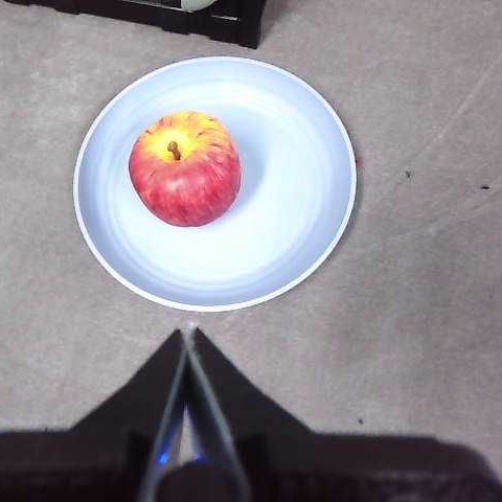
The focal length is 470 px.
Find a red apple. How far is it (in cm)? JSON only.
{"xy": [186, 168], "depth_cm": 28.7}
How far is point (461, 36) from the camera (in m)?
0.38
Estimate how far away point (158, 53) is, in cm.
40.4
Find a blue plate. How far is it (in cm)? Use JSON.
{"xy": [286, 225], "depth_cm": 34.1}
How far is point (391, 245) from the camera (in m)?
0.33
